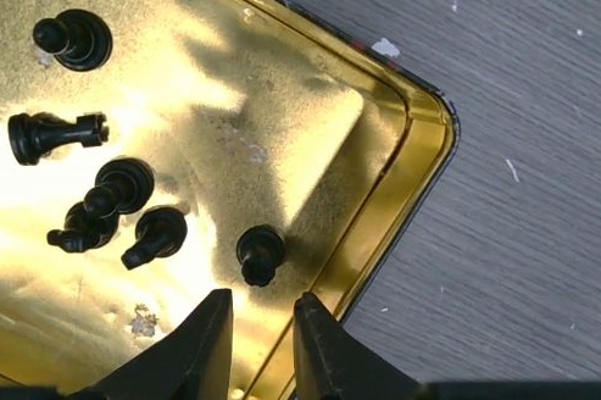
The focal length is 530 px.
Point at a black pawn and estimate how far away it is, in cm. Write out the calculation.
Pixel: (260, 245)
Edge pixels: (260, 226), (260, 285)
Apparent size = 285 - 226 = 59 px
Actual size ≈ 2.2 cm
Depth = focal length · actual size / apparent size = 530 · 2.2 / 59 = 19.8 cm
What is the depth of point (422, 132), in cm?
17.1
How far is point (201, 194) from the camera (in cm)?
19.0
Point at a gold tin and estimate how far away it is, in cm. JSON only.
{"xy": [293, 137], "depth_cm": 18.5}
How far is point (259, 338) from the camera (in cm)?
20.5
